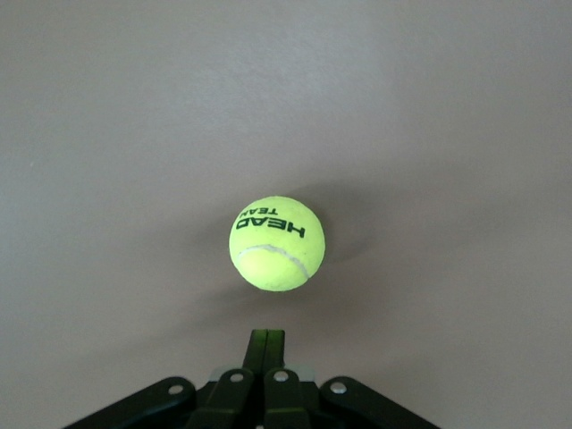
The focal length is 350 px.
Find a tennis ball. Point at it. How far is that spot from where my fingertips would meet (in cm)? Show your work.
Where the fingertips would meet: at (267, 349), depth ~ 16.4 cm
Tennis ball: at (277, 243), depth ~ 21.6 cm
Forward = object depth - fingertip depth = 21.6 - 16.4 = 5.2 cm
Right of the fingertips ~ 0.3 cm
Down from the fingertips ~ -4.7 cm
Distance = sqrt(forward**2 + right**2 + down**2) = sqrt(5.2**2 + 0.3**2 + (-4.7)**2) = 7.0 cm
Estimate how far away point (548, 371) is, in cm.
29.9
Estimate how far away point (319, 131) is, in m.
0.255
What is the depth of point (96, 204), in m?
0.264
